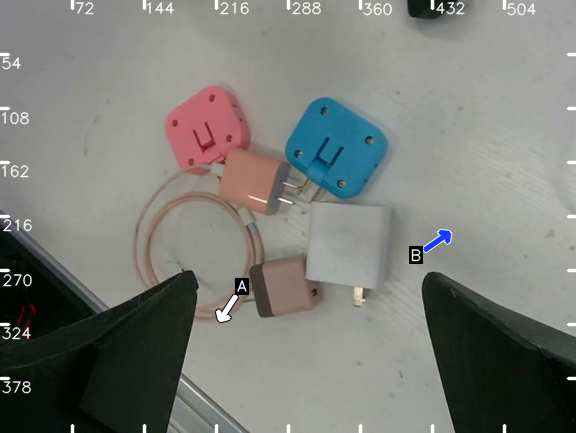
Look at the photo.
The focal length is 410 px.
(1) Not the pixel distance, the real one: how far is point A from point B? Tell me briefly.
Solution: The 3D distance between point A and point B comes to 20.1 centimeters.
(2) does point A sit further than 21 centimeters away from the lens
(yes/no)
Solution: Yes
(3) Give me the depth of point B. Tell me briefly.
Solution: From the viewpoint of this photo, point B is 27.4 centimeters away.
